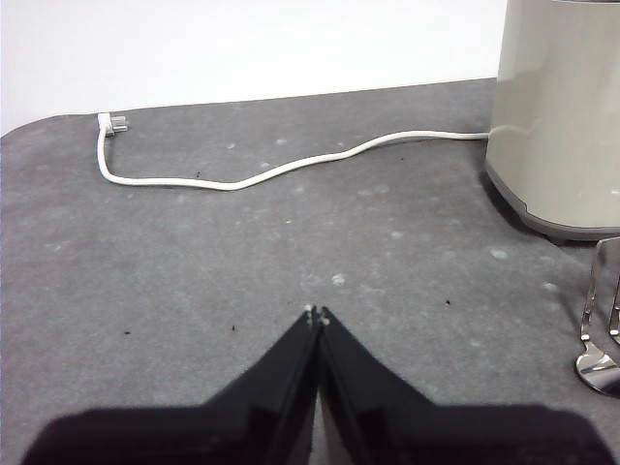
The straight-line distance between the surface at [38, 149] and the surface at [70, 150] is 2.1 inches.
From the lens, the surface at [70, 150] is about 23.5 inches away.
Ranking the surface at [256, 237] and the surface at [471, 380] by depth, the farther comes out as the surface at [256, 237].
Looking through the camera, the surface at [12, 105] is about 28.2 inches away.
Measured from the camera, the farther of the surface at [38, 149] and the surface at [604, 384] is the surface at [38, 149].
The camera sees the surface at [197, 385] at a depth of 10.1 inches.
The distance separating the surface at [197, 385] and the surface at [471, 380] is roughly 6.1 inches.
